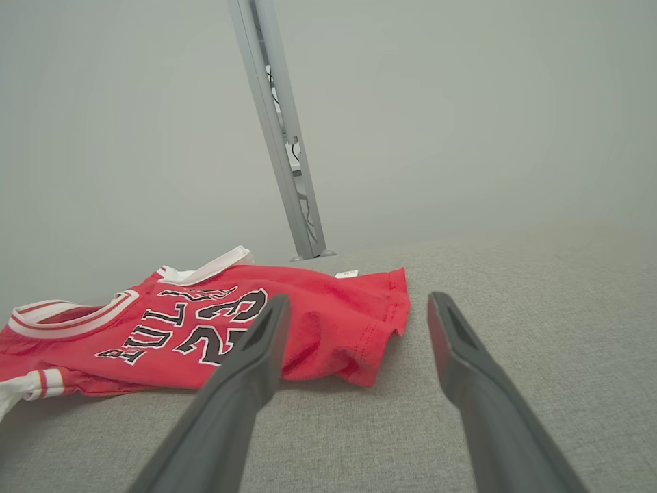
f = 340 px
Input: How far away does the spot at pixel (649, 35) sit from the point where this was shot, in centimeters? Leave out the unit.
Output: 57.7
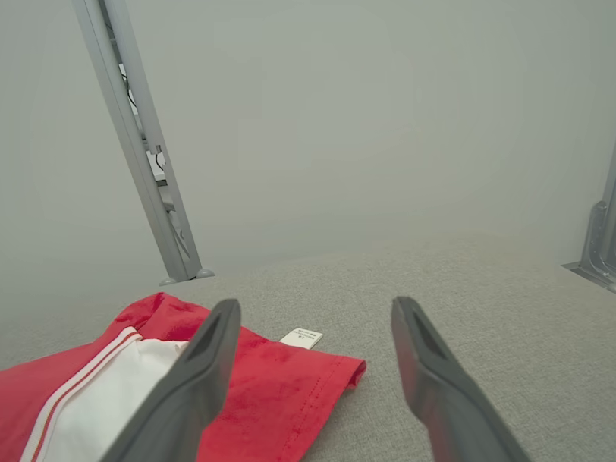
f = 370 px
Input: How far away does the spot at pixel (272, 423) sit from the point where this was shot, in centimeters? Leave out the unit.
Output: 21.1
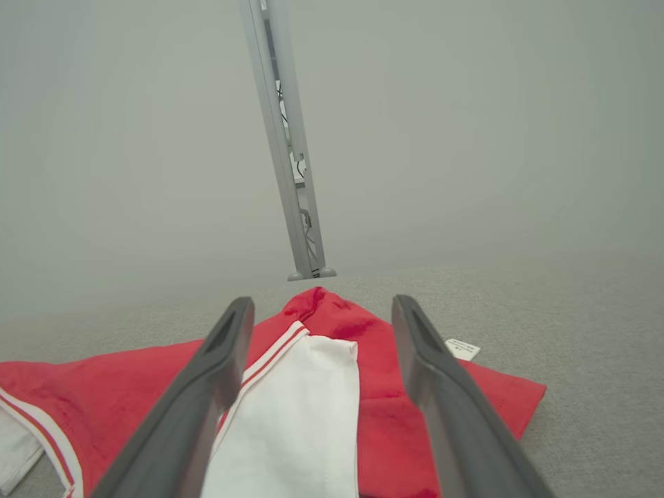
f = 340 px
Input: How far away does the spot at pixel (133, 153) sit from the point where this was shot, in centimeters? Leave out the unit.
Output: 71.2
